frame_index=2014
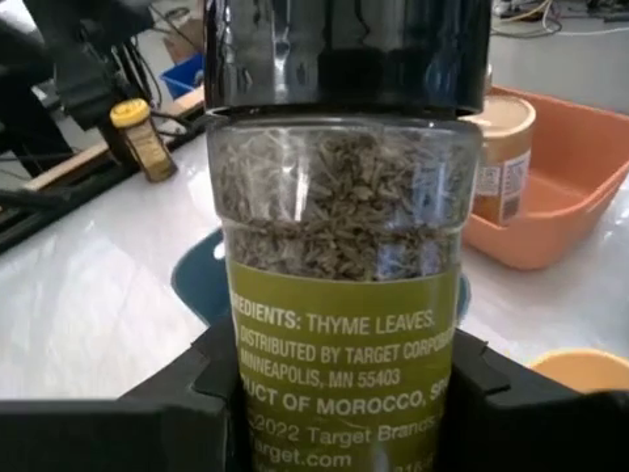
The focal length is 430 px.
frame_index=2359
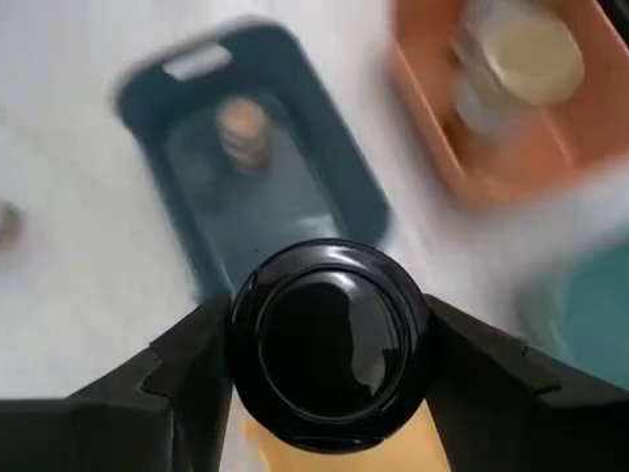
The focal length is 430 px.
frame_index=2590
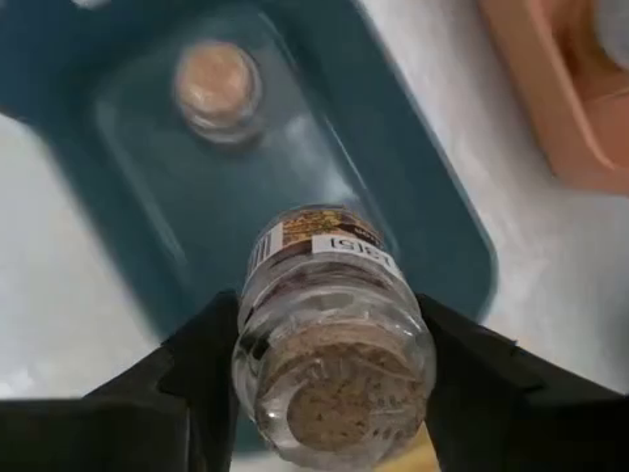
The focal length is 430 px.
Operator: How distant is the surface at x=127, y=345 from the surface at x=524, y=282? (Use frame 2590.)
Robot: Approx. 9.1 inches
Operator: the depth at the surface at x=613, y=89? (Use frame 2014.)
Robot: Approx. 72.7 inches
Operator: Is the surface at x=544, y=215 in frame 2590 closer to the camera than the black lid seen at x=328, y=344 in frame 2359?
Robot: No
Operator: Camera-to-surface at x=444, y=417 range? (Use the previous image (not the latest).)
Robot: Approx. 3.5 inches
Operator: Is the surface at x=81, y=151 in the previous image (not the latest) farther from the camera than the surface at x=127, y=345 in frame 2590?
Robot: Yes
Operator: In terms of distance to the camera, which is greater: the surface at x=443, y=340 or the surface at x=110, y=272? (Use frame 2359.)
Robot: The surface at x=110, y=272
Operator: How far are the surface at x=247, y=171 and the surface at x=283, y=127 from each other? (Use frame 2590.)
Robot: Approx. 1.2 inches
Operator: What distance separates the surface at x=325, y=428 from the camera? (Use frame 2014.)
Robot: Approx. 2.5 inches
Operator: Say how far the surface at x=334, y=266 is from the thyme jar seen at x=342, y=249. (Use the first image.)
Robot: Approx. 0.1 inches
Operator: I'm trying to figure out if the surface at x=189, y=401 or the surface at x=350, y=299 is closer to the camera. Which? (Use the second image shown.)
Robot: The surface at x=189, y=401
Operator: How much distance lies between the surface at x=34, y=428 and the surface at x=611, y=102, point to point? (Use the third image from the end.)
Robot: Approx. 87.2 inches
